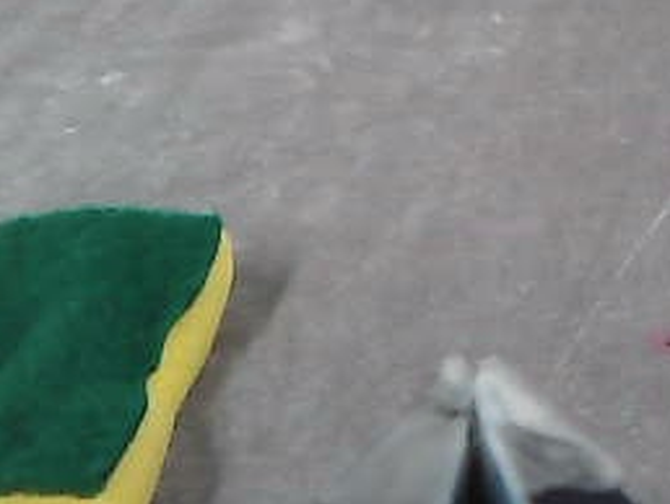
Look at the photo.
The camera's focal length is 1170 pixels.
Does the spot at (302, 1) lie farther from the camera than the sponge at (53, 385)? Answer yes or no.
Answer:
yes
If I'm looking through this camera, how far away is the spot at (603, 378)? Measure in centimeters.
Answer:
around 29.7cm
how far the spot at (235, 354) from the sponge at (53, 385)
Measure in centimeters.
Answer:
around 6.2cm
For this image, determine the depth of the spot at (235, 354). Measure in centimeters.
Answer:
around 33.6cm
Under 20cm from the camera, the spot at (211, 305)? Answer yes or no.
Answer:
no
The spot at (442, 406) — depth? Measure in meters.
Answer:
around 0.119m
